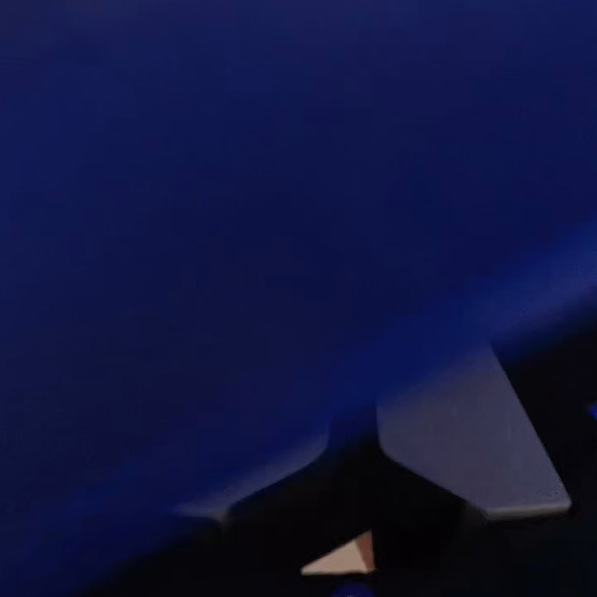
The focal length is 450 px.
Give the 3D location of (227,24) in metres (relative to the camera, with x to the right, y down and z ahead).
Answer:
(-0.007, -0.031, 0.053)

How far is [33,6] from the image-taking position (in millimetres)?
79

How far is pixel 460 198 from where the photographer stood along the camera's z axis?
0.043m

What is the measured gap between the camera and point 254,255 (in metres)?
0.047

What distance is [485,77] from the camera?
4.4 cm

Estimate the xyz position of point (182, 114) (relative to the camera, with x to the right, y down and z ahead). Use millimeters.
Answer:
(-12, -20, 50)

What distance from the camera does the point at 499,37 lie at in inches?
1.74

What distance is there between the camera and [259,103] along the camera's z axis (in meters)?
0.049

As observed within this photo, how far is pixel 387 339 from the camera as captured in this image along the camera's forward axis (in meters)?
0.045

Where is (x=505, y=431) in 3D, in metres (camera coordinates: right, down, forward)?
(0.034, 0.022, 0.070)

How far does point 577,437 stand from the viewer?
0.223 feet

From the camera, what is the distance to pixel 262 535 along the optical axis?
0.069 meters
